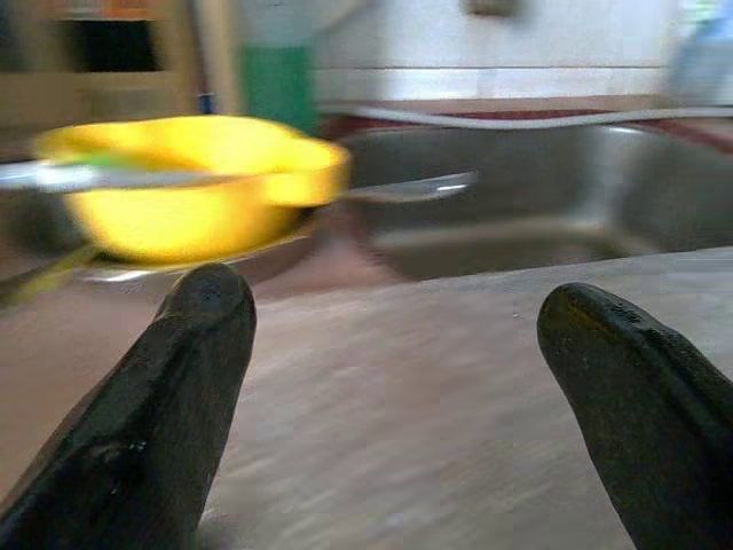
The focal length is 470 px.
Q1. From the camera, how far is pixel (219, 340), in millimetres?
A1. about 78mm

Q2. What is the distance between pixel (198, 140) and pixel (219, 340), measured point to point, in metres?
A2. about 0.231m

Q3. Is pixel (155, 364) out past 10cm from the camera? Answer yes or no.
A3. no

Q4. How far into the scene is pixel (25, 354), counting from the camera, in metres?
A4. about 0.187m

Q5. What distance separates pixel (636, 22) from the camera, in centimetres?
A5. about 59.3cm

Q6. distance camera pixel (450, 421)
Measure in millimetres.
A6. about 147mm

